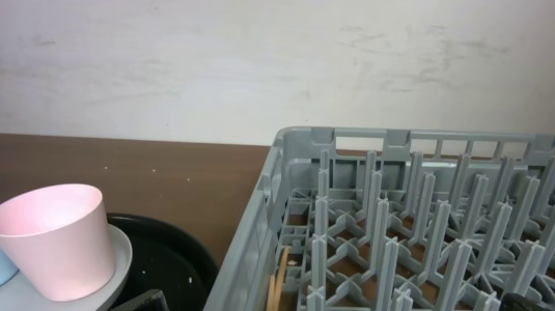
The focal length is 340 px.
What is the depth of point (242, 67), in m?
0.570
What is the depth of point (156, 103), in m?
0.610
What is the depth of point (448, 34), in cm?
52.5
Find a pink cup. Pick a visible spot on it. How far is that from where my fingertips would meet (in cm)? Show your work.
Where the fingertips would meet: pixel (327, 308), depth ≈ 9.5 cm
Pink cup: pixel (55, 244), depth ≈ 25.6 cm
Ahead = object depth - fingertip depth = 25.6 - 9.5 = 16.1 cm
Right of the fingertips ≈ -20.9 cm
Down from the fingertips ≈ 1.0 cm
Distance = sqrt(ahead^2 + right^2 + down^2) = sqrt(16.1^2 + (-20.9)^2 + 1.0^2) = 26.4 cm
